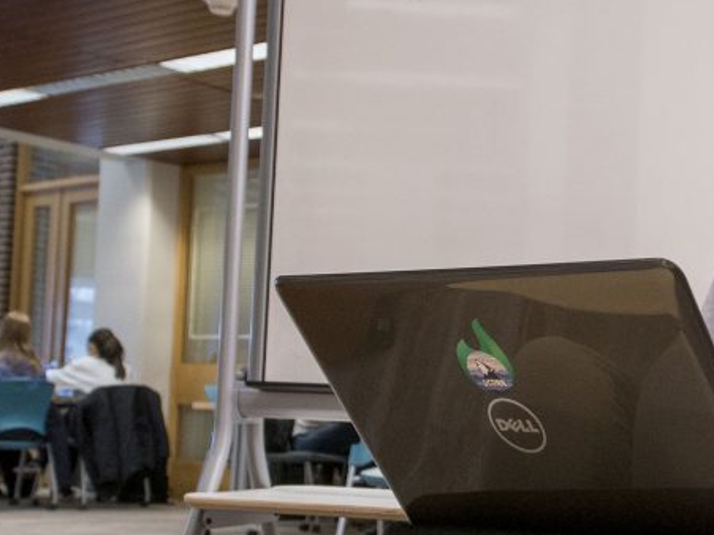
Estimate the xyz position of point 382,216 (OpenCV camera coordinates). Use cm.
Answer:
(4, -8, 211)

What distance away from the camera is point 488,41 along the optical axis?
2041mm

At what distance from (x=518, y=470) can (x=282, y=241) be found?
1.19m

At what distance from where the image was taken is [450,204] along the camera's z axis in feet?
6.73

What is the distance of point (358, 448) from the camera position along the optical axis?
6.09 meters

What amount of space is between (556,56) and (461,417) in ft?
3.44

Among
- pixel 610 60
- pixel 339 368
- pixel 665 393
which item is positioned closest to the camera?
pixel 665 393

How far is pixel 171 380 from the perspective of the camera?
10938 millimetres

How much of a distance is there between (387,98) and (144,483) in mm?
7641

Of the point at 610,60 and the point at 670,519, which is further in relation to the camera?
the point at 610,60

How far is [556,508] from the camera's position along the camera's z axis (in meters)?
1.10

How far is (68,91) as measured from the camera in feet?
29.3

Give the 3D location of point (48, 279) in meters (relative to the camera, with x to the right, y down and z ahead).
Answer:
(-2.67, 0.11, 11.82)

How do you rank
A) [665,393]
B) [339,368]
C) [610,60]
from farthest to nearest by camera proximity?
1. [610,60]
2. [339,368]
3. [665,393]

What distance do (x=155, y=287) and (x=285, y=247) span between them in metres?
8.79

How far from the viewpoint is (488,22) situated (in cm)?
205

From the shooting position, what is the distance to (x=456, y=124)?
6.75 feet

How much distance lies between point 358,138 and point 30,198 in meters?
10.2

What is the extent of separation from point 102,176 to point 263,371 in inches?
362

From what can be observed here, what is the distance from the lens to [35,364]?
9.12 meters

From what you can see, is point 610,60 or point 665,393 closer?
point 665,393

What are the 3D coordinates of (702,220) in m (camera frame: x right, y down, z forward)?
(0.49, -0.07, 1.85)
